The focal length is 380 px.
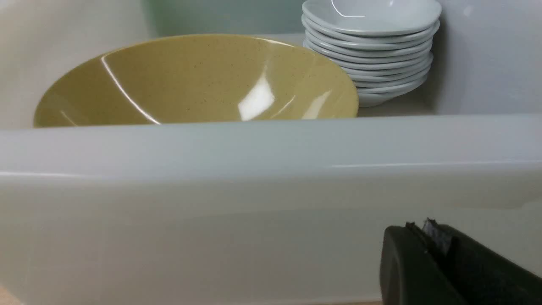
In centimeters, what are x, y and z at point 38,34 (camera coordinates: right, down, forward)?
(-16.9, -8.9, 27.8)

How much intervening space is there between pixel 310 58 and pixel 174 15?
0.327 metres

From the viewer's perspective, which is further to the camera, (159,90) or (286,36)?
(286,36)

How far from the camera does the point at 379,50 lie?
0.353 metres

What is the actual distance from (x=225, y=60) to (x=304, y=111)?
0.309ft

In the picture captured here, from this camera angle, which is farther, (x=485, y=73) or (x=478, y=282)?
(x=485, y=73)

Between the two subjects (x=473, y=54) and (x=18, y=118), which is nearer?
(x=18, y=118)

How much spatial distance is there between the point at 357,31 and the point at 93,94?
0.748 ft

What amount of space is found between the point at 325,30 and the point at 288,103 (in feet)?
0.278

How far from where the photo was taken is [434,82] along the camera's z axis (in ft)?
1.351

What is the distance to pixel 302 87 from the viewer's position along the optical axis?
331mm

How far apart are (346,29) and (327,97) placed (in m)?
0.084

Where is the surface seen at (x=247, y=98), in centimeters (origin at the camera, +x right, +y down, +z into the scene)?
(-2.3, -5.5, 35.5)

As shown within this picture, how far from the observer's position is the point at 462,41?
36.3 centimetres

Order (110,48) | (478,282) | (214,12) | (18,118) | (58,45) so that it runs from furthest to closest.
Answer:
(214,12) > (110,48) > (58,45) > (18,118) > (478,282)

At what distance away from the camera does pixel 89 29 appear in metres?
0.365

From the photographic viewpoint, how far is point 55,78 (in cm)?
29.6

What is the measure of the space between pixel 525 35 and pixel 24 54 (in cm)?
35.8

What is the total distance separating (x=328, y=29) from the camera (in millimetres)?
362

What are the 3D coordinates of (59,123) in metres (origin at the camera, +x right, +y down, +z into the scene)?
(-0.142, -0.023, 0.256)

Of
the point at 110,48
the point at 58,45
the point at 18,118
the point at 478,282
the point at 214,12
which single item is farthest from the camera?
the point at 214,12

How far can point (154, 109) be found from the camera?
1.084ft

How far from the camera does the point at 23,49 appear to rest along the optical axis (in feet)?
0.850
